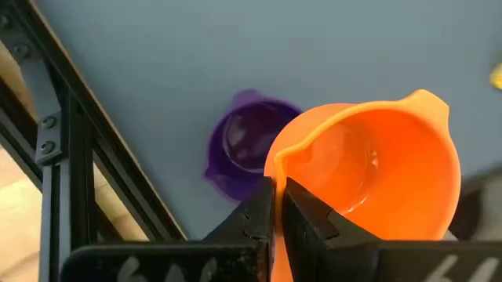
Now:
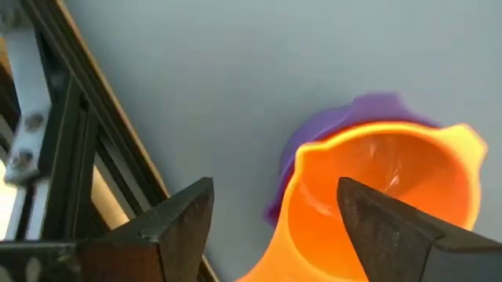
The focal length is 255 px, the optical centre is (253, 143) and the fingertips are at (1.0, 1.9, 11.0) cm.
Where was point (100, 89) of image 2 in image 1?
[90, 100]
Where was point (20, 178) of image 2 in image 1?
[48, 159]
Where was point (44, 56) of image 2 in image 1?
[52, 78]
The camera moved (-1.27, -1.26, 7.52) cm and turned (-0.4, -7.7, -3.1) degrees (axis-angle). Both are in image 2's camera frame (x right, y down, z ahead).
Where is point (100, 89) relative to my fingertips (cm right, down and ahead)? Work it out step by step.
In image 1: (90, 100)
Lens distortion: small
With the camera's turn undone = (90, 100) rotated by (0.4, 7.7, 3.1) degrees = (137, 94)
Shift in x = 137 − 100 = 37 px
Pixels from centre = 137 − 253 = -116 px
Depth = (focal length × move right − pixels from centre × move ahead) / shift = (255 × (-1.27) − (-116) × 7.52) / 37 = (-323.85 − (-872.32)) / 37 = 548.47 / 37 = 14.8 cm
Right of the camera = (x − centre x) × depth / focal length = (100 − 253) × 14.8 / 255 = -8.9 cm
Down from the camera = (y − centre y) × depth / focal length = (89 − 143) × 14.8 / 255 = -3.1 cm
From the fingertips = (right, down, depth) − fingertips = (-8.9, -3.1, 14.8) − (1.0, 1.9, 11.0) = (-9.9, -5.0, 3.8) cm
Would closing now pinch that exact spot? no
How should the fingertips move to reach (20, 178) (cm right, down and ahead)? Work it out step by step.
In image 1: (48, 159)
Lens distortion: small
With the camera's turn undone = (48, 159) rotated by (0.4, 7.7, 3.1) degrees = (99, 147)
Shift in x = 99 − 20 = 79 px
Pixels from centre = 99 − 253 = -154 px
Depth = (focal length × move right − pixels from centre × move ahead) / shift = (255 × (-1.27) − (-154) × 7.52) / 79 = (-323.85 − (-1158.08)) / 79 = 834.23 / 79 = 10.6 cm
Right of the camera = (x − centre x) × depth / focal length = (20 − 253) × 10.6 / 255 = -9.7 cm
Down from the camera = (y − centre y) × depth / focal length = (178 − 143) × 10.6 / 255 = 1.5 cm
From the fingertips = (right, down, depth) − fingertips = (-9.7, 1.5, 10.6) − (1.0, 1.9, 11.0) = (-10.7, -0.4, -0.4) cm
Would closing now pinch that exact spot? no
